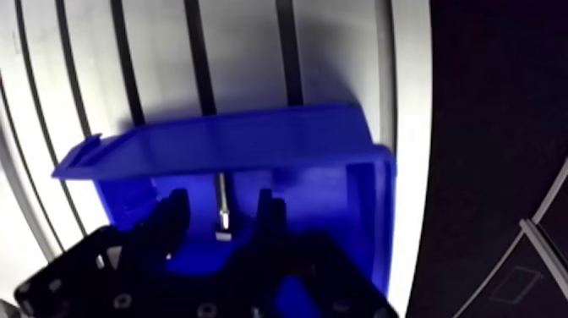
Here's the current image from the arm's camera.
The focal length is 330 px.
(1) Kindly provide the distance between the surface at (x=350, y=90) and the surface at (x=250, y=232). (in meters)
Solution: 0.108 metres
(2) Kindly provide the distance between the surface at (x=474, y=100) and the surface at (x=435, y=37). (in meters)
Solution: 0.280 metres
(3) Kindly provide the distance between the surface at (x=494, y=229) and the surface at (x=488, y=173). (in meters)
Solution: 0.317 metres
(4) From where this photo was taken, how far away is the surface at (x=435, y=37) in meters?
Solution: 0.958 metres
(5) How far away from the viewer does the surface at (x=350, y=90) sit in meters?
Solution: 0.164 metres
